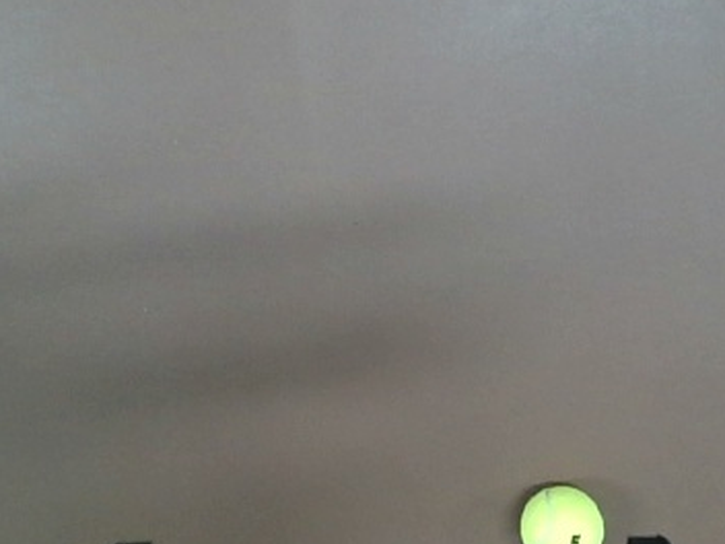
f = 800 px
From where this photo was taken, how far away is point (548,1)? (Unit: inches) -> about 22.9 inches
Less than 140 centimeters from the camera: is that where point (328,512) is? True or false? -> true
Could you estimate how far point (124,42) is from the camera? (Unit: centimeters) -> about 63.2 centimeters
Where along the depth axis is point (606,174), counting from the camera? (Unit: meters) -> about 0.606 meters
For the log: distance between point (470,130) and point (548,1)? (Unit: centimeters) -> about 11.3 centimeters
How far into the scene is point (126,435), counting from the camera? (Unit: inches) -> about 28.1 inches
